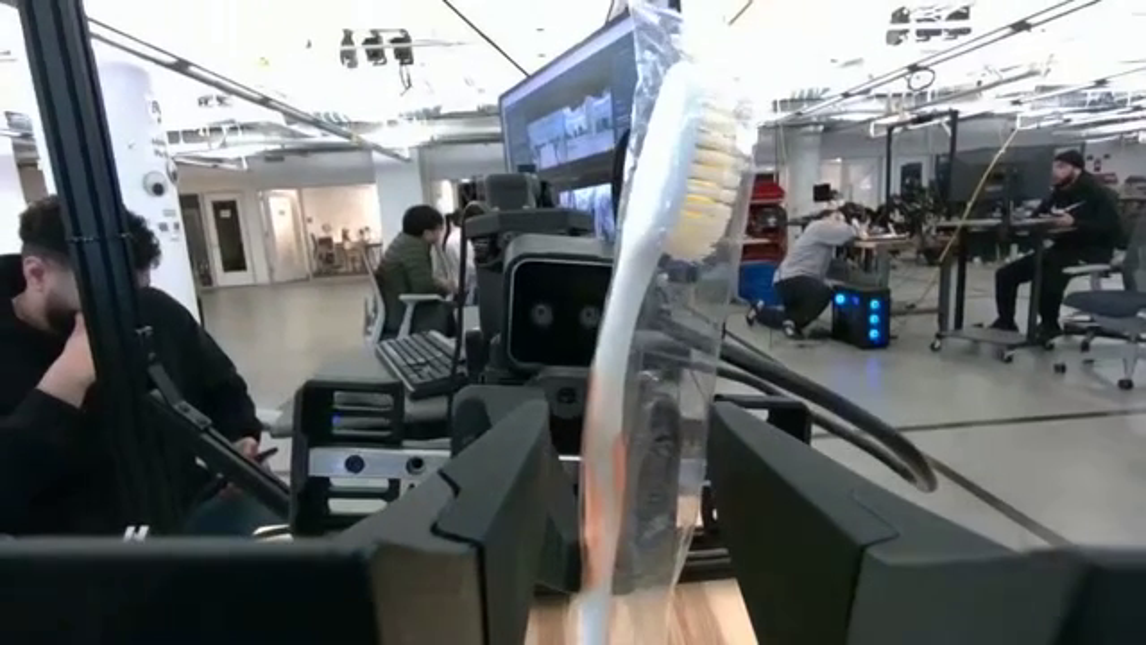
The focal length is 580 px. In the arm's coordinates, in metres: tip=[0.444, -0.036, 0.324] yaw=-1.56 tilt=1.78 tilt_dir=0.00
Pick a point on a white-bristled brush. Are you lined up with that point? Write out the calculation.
White-bristled brush: pixel (690, 169)
Spot straight below the gripper: (630, 452)
Error right in the picture ~ 0.011 m
Error up in the picture ~ -0.009 m (as if seen from straight overhead; perspective puts the point's pixel above the landing spot)
Picture right, in the arm's axes = (cos(yaw), sin(yaw)) = (cos(-1.56), sin(-1.56)) = (0.011, -1.000)
Picture up, in the arm's axes = (-sin(yaw), cos(yaw)) = (1.000, 0.011)
Move = error right * picture right + error up * picture up = 0.011 * (0.011, -1.000) + (-0.009) * (1.000, 0.011) = (-0.009, -0.011) m
New position = tip + move = (0.444, -0.036) + (-0.009, -0.011) = (0.435, -0.047) m
Distance to move = sqrt((-0.009)**2 + (-0.011)**2) = 0.014 m
Lined up (within 0.02 m)? 0.014 < 0.02, so yes
